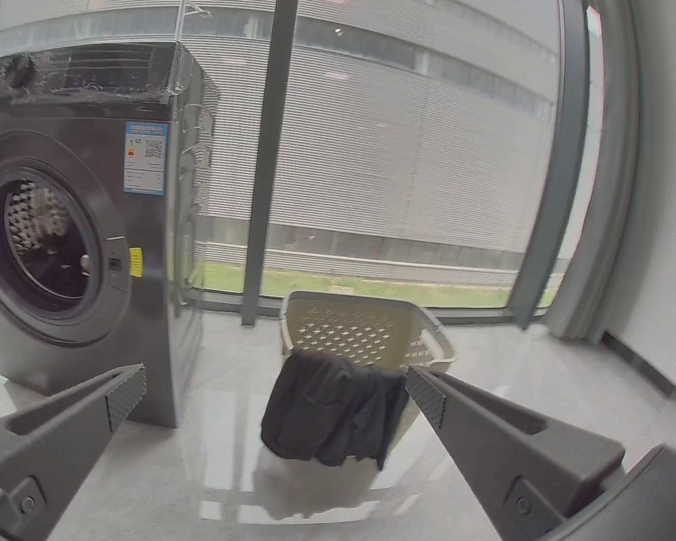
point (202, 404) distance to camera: 70.1 cm
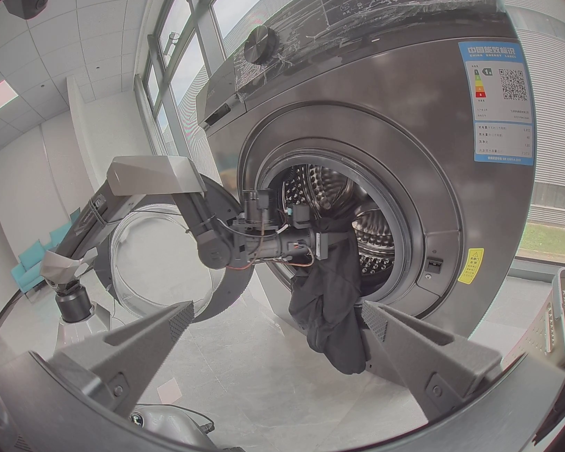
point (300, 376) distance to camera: 49.0 cm
